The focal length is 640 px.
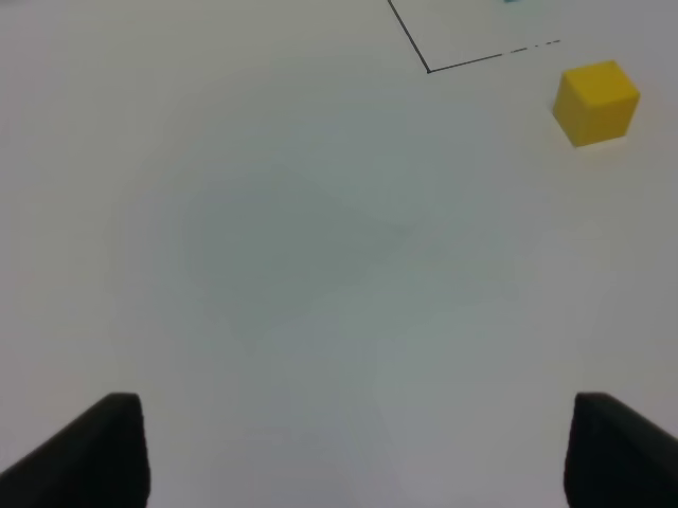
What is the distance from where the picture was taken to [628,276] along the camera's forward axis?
12.41 inches

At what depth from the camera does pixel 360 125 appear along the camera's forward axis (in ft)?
1.33

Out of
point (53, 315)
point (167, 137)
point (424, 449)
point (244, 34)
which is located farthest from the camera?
point (244, 34)

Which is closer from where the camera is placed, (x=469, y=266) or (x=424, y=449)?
(x=424, y=449)

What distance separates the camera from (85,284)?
33.7 cm

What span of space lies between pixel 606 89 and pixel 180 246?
0.25 m

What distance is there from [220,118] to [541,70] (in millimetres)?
213

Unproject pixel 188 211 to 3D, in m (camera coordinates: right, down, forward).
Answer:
(-0.085, -0.022, 0.366)

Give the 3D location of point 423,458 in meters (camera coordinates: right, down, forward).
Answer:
(0.035, 0.085, 0.264)

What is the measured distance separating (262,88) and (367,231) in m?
0.15

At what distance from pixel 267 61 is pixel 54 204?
0.18 m

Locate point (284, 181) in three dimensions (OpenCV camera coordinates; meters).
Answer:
(-0.031, -0.040, 0.376)

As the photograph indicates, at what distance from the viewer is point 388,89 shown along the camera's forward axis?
0.43m

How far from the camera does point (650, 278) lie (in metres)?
0.31

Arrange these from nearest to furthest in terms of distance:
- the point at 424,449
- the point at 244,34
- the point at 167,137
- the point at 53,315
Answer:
the point at 424,449, the point at 53,315, the point at 167,137, the point at 244,34

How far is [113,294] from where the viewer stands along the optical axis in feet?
1.08

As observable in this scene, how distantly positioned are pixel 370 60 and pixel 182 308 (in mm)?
228

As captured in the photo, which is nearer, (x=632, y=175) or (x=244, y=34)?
(x=632, y=175)

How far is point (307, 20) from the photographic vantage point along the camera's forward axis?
49.0 cm

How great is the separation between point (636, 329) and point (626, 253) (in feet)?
0.15

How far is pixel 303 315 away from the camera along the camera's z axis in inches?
12.34

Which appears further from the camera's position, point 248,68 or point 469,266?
point 248,68

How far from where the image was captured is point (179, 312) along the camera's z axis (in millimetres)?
320
